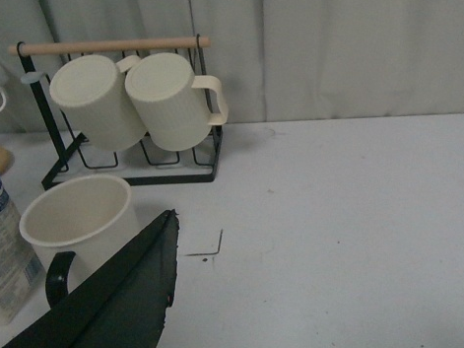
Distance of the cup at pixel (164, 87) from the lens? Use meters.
The depth is 0.426m.
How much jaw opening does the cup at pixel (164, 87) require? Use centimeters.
It's about 9.4cm across.
